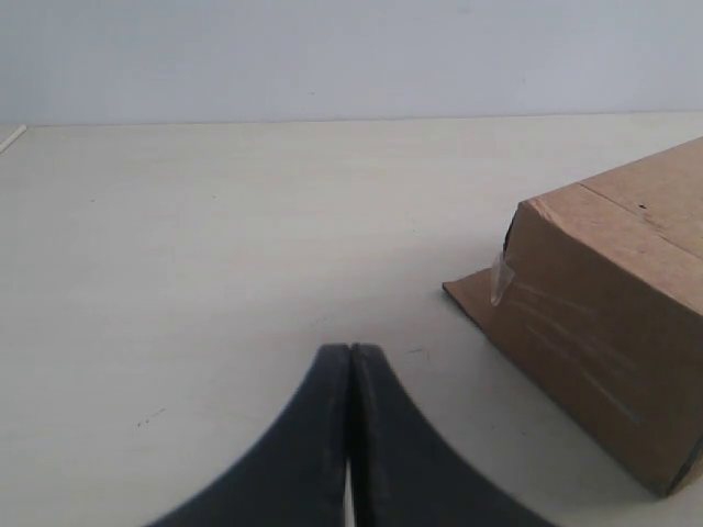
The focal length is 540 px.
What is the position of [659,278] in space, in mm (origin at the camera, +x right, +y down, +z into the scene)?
(141, 18, 249)

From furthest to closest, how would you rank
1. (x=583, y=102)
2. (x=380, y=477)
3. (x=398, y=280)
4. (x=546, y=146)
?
(x=583, y=102) → (x=546, y=146) → (x=398, y=280) → (x=380, y=477)

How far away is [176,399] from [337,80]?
16.87 inches

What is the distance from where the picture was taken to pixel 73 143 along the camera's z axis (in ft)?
1.994

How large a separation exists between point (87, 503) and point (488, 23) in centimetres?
57.5

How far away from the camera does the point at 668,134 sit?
631 millimetres

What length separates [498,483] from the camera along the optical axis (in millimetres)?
277

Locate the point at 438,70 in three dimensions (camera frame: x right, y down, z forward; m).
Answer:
(0.105, -0.197, 0.636)

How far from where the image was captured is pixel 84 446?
29.6 cm

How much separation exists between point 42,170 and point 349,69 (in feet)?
1.130

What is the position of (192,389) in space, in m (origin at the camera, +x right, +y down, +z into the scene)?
(-0.094, 0.090, 0.326)

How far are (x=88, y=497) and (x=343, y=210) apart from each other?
0.974 ft

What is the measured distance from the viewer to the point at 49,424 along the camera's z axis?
307 mm

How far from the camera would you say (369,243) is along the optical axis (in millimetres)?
449

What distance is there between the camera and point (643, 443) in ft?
0.878

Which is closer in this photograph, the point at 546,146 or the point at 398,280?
the point at 398,280

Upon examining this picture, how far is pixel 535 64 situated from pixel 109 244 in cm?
50.4

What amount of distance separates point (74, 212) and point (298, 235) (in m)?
0.207

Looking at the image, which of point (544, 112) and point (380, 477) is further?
point (544, 112)

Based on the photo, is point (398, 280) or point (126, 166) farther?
point (126, 166)

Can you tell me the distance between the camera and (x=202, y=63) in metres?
0.607

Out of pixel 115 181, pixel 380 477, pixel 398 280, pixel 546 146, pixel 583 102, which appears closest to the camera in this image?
pixel 380 477

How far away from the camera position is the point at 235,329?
1.203 feet
